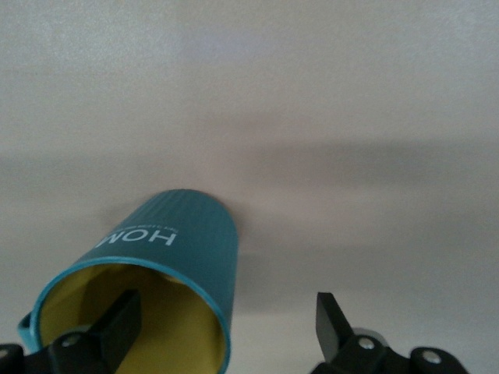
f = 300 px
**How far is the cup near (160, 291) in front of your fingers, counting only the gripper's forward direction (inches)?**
1.5

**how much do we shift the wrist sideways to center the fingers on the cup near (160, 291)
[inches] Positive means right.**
-2.0

